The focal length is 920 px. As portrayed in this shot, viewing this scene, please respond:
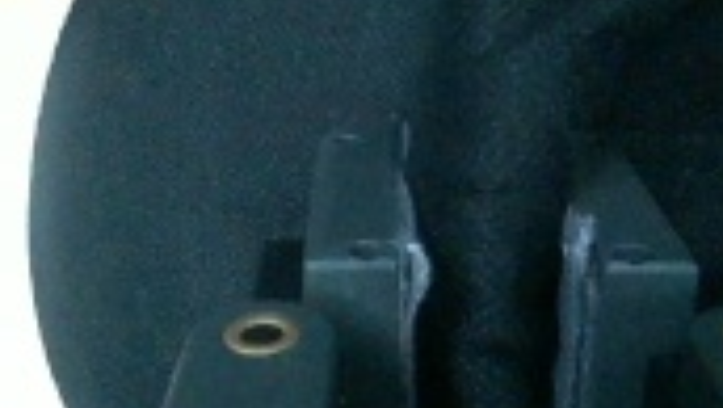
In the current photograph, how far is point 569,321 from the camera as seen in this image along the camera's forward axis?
0.09 meters

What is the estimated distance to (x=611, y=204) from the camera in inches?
3.40

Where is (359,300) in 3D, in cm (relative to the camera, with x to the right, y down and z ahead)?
(0.0, 0.8, 8.1)

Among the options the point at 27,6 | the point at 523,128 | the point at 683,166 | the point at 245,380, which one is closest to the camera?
the point at 245,380

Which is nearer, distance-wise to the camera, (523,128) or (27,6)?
(523,128)

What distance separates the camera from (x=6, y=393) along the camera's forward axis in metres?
0.39

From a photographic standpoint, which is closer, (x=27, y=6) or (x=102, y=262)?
(x=102, y=262)

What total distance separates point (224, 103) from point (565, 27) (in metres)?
0.08

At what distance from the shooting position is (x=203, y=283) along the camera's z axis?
0.16 metres

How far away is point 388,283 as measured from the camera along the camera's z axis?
81 mm

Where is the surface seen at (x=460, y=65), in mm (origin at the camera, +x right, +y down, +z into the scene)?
(11, -15, 97)

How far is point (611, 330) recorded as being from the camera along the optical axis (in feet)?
0.26

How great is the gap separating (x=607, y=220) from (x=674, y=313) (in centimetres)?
1.0

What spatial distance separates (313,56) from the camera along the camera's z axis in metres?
0.15

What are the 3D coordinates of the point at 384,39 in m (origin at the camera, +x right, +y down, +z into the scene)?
(0.004, -0.027, 0.149)

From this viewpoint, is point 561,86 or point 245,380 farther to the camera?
point 561,86

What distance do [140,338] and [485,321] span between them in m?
0.09

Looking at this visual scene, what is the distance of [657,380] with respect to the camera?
79 mm

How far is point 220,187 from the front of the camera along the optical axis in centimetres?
15.9

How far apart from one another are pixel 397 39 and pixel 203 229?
4.7 centimetres

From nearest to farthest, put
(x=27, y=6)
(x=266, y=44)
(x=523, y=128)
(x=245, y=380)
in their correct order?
1. (x=245, y=380)
2. (x=523, y=128)
3. (x=266, y=44)
4. (x=27, y=6)

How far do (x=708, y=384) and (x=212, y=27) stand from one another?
11.4 centimetres

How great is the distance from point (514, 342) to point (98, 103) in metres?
0.10
